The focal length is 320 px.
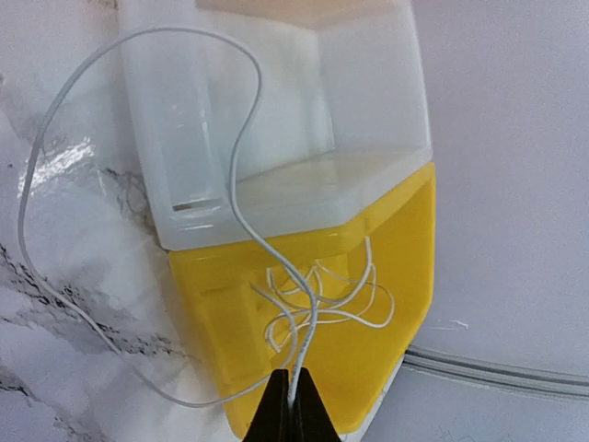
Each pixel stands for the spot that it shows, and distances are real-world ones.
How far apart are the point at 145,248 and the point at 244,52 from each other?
0.12 m

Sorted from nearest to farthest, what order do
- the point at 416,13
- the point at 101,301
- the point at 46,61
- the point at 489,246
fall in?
the point at 46,61
the point at 101,301
the point at 416,13
the point at 489,246

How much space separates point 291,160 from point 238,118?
0.05 meters

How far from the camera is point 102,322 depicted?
116mm

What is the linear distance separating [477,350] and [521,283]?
172mm

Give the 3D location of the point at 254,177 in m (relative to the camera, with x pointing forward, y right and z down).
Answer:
(0.173, -0.018, -0.023)

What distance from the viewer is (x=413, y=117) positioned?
0.20 m

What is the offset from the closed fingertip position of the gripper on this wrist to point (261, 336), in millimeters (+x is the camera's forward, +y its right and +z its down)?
(36, -12, -1)

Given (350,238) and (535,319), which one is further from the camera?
(535,319)

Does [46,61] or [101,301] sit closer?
[46,61]

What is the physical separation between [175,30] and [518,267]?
1.368 ft

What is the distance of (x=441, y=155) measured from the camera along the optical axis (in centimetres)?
31.4

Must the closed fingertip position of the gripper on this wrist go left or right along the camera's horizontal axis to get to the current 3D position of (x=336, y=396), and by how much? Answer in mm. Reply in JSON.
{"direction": "right", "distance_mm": 28}

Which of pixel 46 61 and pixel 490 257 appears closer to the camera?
pixel 46 61

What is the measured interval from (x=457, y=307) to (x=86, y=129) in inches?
18.93

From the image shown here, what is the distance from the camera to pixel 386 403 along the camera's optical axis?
1.511ft

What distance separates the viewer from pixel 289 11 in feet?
0.55

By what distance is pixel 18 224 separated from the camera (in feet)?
0.29

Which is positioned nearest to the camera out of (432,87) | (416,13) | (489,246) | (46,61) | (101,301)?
(46,61)

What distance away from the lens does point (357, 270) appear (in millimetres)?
268

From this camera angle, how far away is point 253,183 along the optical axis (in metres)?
0.15

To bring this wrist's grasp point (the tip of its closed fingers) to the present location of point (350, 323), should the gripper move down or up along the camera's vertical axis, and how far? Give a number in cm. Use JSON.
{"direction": "down", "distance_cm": 2.7}

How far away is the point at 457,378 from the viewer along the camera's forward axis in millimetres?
452

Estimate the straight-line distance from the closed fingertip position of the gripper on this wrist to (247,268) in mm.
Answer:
42

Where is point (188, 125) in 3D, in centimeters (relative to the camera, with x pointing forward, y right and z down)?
(10.0, -3.3, -3.1)

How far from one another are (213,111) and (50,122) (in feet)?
0.27

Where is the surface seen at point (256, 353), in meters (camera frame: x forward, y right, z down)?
(0.129, -0.013, 0.058)
